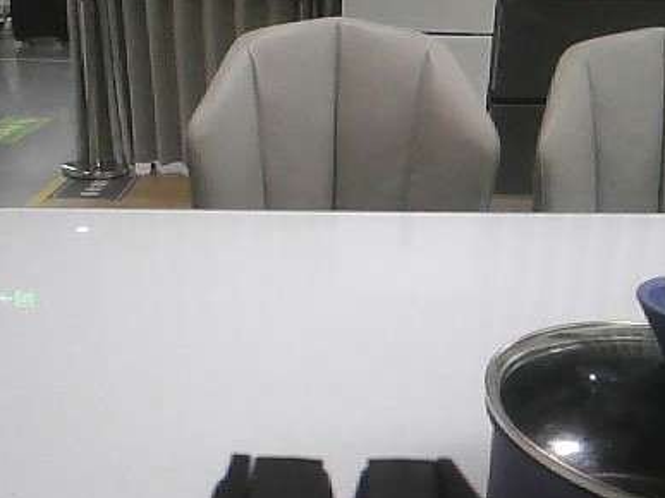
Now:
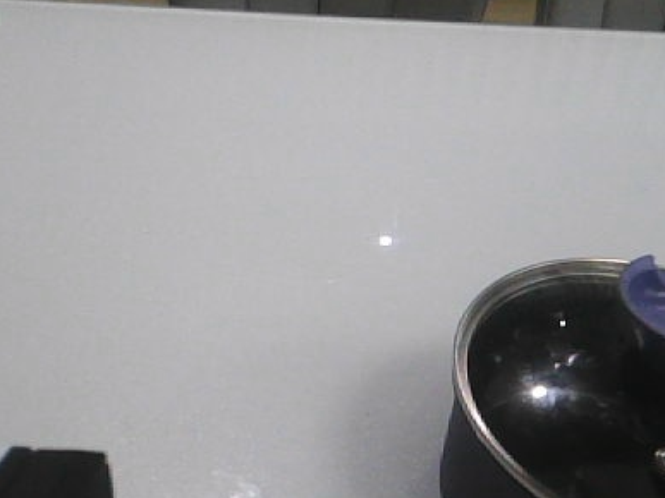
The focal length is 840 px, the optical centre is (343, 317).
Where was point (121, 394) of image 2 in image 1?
[154, 490]
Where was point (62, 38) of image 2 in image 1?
[104, 232]
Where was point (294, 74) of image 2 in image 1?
[315, 248]
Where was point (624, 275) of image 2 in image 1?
[641, 288]
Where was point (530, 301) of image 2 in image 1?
[556, 359]
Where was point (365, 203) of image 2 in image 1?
[388, 335]
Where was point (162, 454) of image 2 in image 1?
out of view
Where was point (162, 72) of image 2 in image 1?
[194, 251]
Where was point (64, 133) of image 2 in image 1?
[103, 296]
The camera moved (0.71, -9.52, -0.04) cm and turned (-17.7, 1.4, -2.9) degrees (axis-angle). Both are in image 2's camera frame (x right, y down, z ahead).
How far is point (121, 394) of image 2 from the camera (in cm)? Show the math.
Same point in image 1: (154, 490)
Lens distortion: small
With the camera's turn undone = (154, 490) rotated by (17.7, -1.4, 2.9) degrees = (133, 218)
Shift in y = 218 - 394 = -176 px
Pixels from centre = 218 - 317 = -99 px
Depth = (focal length · move down - pixels from centre · move ahead) / shift = (840 · (-9.52) - (-99) · (-0.04)) / (-176) = (-7996.8 - 3.96) / (-176) = -8000.76 / (-176) = 45.5 cm
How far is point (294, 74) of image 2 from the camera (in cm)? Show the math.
Same point in image 1: (315, 248)
Lens distortion: small
With the camera's turn undone = (315, 248) rotated by (17.7, -1.4, 2.9) degrees = (302, -31)
Shift in y = -31 - 74 = -105 px
Pixels from centre = -31 - 317 = -348 px
Depth = (focal length · move down - pixels from centre · move ahead) / shift = (840 · (-9.52) - (-348) · (-0.04)) / (-105) = (-7996.8 - 13.92) / (-105) = -8010.72 / (-105) = 76.3 cm
